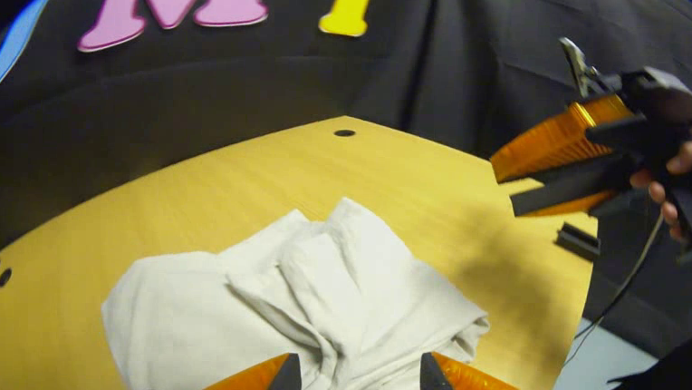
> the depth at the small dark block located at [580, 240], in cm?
33.5 cm
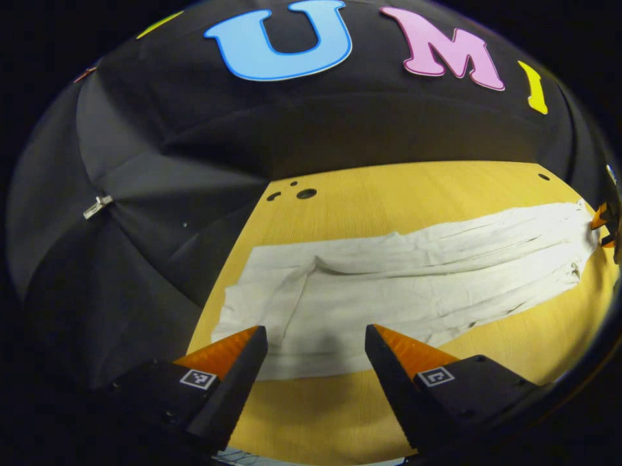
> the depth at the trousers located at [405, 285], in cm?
25.0 cm
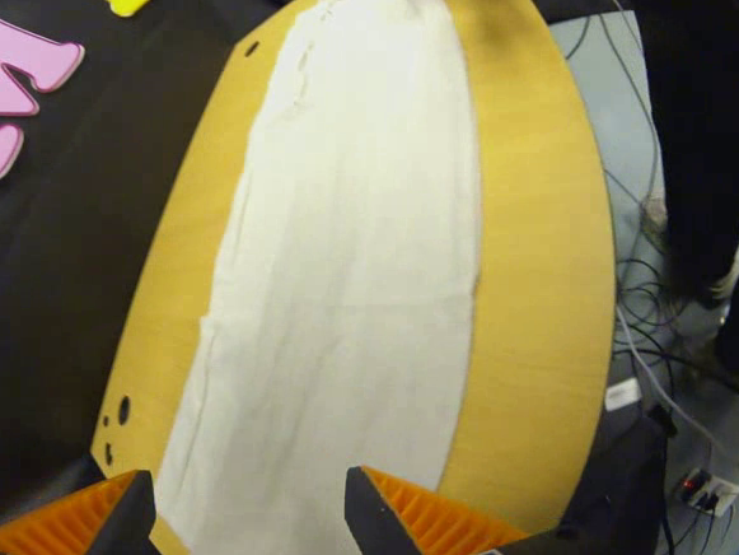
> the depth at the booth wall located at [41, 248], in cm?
50.5 cm
